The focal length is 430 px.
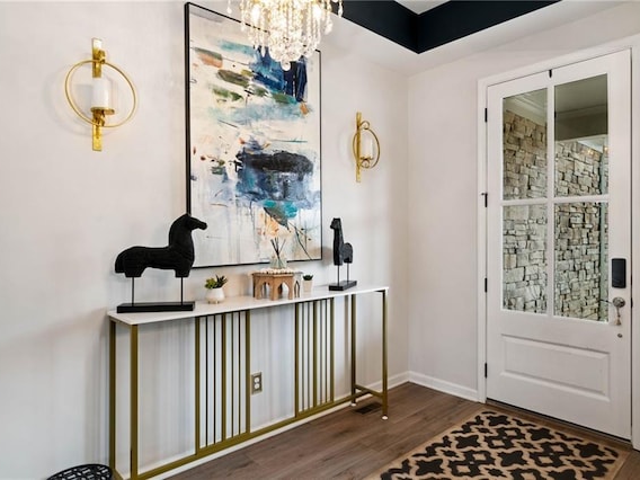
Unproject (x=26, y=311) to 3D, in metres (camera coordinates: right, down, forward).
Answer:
(-1.26, 0.31, 1.86)

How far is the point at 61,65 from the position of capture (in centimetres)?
193

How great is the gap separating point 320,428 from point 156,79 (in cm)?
226

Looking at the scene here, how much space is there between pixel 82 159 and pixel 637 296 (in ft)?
9.94

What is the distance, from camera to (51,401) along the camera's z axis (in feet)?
6.29

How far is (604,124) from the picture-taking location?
257 cm

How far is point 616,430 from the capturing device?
2515 mm

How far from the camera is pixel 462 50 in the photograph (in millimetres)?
3129

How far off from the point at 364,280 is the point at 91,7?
93.1 inches

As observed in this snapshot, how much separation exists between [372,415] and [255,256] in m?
1.38

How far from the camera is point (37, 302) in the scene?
6.17 ft

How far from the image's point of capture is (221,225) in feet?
7.91

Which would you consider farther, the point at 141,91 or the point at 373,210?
the point at 373,210

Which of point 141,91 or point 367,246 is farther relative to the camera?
point 367,246

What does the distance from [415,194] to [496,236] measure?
2.57ft

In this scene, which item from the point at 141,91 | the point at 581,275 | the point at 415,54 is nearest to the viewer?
the point at 141,91

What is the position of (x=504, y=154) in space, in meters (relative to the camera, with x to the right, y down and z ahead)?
(1.32, -0.61, 3.04)

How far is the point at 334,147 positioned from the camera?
307 cm

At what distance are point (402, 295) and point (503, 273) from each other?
2.82ft

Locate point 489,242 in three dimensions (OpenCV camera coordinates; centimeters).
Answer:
(124, 2, 310)

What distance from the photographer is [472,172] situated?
3190 millimetres

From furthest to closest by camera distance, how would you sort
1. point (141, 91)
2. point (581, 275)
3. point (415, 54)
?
point (415, 54), point (581, 275), point (141, 91)

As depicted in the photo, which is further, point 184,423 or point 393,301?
point 393,301
